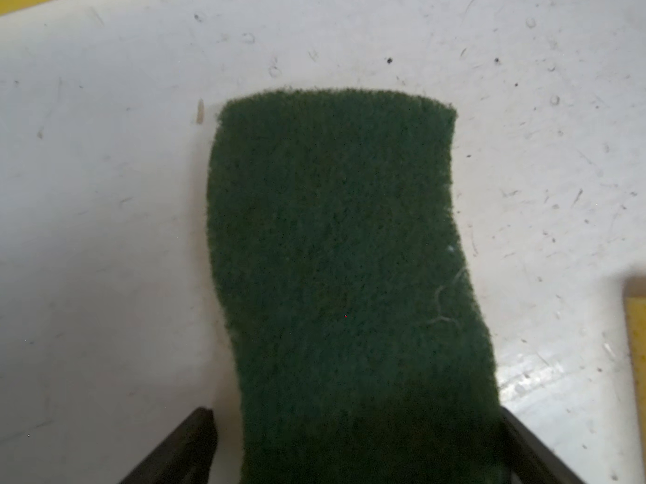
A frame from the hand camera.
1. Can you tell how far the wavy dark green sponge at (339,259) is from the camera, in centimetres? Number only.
8
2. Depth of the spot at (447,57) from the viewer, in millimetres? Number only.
110
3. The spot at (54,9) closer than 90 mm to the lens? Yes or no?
no
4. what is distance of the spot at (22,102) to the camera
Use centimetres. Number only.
11
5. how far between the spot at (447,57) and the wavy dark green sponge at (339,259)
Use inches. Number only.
3
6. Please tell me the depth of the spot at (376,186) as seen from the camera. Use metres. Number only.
0.08
